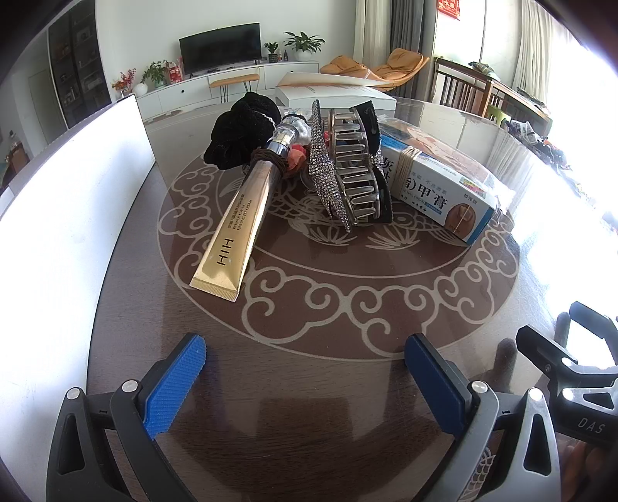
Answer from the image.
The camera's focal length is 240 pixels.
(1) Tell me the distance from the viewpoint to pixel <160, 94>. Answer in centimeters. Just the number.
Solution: 180.3
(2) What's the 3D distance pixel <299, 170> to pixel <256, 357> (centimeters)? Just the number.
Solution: 14.7
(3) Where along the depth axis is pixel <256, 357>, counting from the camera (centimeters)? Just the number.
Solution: 11.3
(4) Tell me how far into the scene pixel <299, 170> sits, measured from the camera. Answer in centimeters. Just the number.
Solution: 18.6
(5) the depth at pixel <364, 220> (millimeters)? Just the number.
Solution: 167
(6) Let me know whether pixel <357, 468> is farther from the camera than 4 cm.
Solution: Yep.
